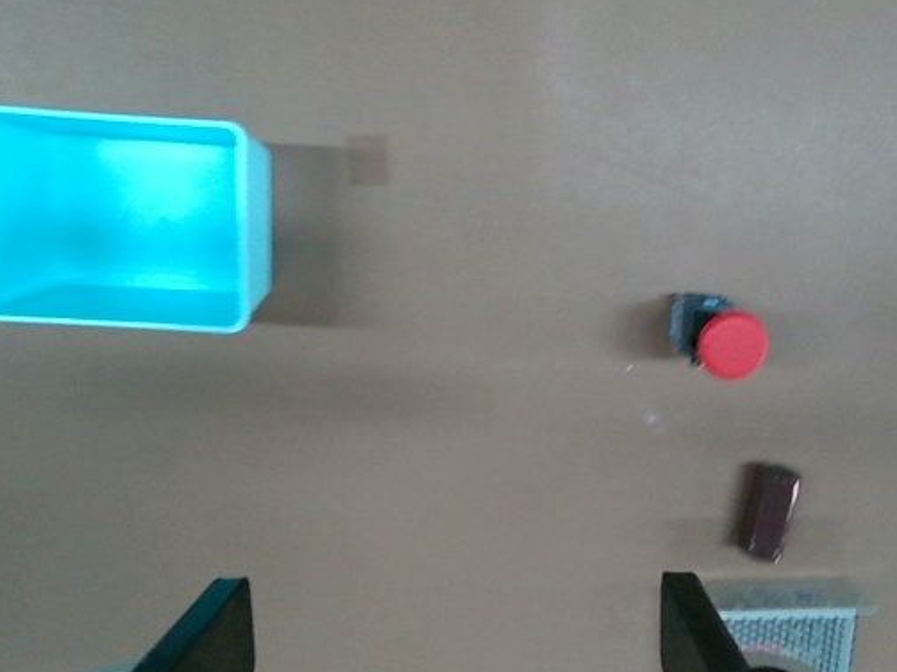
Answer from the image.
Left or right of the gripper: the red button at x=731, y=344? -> right
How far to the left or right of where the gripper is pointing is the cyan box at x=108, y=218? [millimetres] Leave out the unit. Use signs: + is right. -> -234
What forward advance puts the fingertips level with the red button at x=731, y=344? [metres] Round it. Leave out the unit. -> 0.23
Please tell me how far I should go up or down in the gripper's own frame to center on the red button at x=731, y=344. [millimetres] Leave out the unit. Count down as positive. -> -34
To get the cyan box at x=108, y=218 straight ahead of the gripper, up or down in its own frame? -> up
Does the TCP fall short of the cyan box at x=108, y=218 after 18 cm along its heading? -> Yes
